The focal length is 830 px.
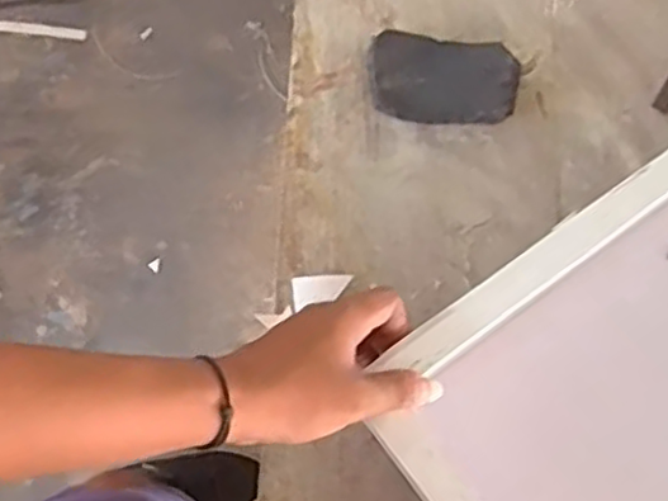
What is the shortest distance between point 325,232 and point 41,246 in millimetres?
968

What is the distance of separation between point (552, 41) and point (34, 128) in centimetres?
108.6

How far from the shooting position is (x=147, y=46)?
1.57 meters

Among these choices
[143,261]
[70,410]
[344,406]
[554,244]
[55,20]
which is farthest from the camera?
[55,20]

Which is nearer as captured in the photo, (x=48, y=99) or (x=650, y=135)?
(x=650, y=135)

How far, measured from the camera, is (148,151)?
148.9cm

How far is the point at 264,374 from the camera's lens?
41.6cm

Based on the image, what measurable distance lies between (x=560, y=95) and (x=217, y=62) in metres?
1.05

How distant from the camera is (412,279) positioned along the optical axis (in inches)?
22.62

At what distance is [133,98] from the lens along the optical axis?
1.52m

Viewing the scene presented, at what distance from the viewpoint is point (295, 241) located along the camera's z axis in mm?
576

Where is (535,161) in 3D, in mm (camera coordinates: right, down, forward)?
(147, -64, 611)

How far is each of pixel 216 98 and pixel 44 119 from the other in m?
0.31

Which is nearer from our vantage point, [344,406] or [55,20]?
[344,406]

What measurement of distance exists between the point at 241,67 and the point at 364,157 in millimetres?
1031

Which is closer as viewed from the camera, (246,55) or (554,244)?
(554,244)

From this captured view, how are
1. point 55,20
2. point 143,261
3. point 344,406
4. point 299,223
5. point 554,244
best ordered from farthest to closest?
point 55,20 > point 143,261 > point 299,223 > point 554,244 > point 344,406

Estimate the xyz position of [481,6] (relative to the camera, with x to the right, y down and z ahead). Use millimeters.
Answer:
(114, -188, 653)

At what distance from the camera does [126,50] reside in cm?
156.0

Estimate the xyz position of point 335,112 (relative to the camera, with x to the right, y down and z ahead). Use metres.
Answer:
(0.001, -0.101, 0.612)

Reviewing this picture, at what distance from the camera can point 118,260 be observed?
4.629ft

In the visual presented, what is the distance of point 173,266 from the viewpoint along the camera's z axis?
140.8cm

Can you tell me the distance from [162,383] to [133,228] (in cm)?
108.4
